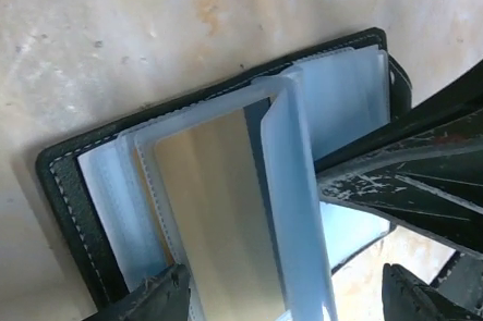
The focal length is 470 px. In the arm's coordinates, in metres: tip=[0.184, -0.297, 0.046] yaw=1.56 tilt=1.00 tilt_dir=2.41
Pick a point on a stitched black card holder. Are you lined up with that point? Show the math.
Stitched black card holder: pixel (67, 214)
Going straight down, the gripper lands at: (222, 256)
Gap right in the picture ≈ -0.053 m
Gap up in the picture ≈ 0.022 m
Picture right, in the arm's axes = (cos(yaw), sin(yaw)) = (cos(1.56), sin(1.56)) = (0.011, 1.000)
Picture up, in the arm's axes = (-sin(yaw), cos(yaw)) = (-1.000, 0.011)
Move = gap right × picture right + gap up × picture up = -0.053 × (0.011, 1.000) + 0.022 × (-1.000, 0.011) = (-0.023, -0.053) m
New position = tip + move = (0.184, -0.297) + (-0.023, -0.053) = (0.161, -0.350) m
Distance to move = √((-0.023)² + (-0.053)²) = 0.058 m
Lined up (within 0.02 m)? 0.058 ≥ 0.02, so no
